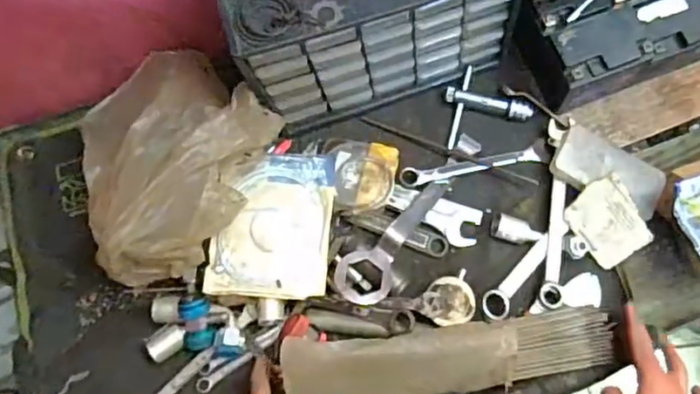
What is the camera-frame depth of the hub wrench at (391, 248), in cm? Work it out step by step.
Edge pixels: (334, 287), (448, 189)
Actual size across the view: about 17.1 cm
Size in the image = sqrt((448 - 334)^2 + (287 - 189)^2) = 150 px
Focal length: about 590 px
Depth = focal length * actual size / size in the image = 590 * 17.1 / 150 = 67.3 cm
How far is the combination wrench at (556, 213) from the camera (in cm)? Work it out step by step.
Edge pixels: (554, 119), (543, 307)
Actual size across the view: about 22.0 cm
Size in the image = sqrt((554 - 543)^2 + (307 - 119)^2) = 188 px
Depth = focal length * actual size / size in the image = 590 * 22.0 / 188 = 69.0 cm
